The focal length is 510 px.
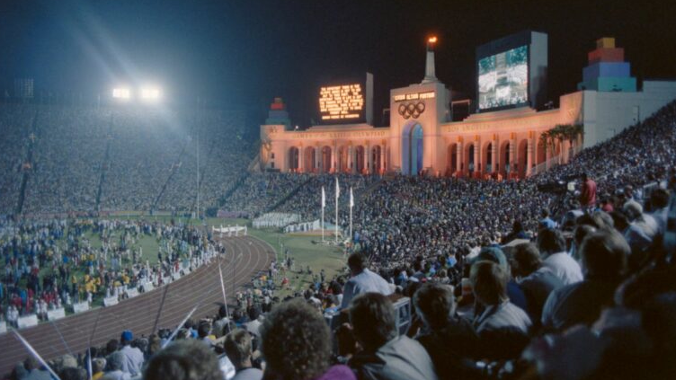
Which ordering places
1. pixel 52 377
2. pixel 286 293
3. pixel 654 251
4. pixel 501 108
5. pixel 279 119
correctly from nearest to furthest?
pixel 654 251 < pixel 52 377 < pixel 286 293 < pixel 501 108 < pixel 279 119

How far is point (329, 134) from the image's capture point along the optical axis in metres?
65.6

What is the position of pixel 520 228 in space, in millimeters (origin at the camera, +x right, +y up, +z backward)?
(3474, -737, -9827)

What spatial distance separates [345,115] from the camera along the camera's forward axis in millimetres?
64181

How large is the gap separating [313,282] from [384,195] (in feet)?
75.0

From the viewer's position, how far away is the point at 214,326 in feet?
35.0

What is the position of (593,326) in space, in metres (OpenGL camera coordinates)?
(0.87, -0.46, -1.75)

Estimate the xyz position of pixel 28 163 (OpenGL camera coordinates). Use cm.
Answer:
(-3675, 320, -6100)

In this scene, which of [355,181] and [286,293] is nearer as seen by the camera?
[286,293]

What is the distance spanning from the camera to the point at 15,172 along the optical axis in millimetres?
58559

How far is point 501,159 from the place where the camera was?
167 ft

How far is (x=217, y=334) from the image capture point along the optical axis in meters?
9.66

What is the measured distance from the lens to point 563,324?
3.37m

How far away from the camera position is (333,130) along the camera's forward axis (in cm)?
6518

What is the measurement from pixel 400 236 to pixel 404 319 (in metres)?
23.5

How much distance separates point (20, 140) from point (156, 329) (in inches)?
2225

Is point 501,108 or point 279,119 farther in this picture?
point 279,119

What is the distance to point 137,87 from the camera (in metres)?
79.3

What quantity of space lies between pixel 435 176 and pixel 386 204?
32.9ft

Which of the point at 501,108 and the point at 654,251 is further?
the point at 501,108

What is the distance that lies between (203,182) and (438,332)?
209ft

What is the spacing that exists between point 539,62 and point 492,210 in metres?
22.5

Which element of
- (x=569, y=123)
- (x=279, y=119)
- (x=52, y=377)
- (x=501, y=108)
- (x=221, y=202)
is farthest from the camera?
(x=279, y=119)
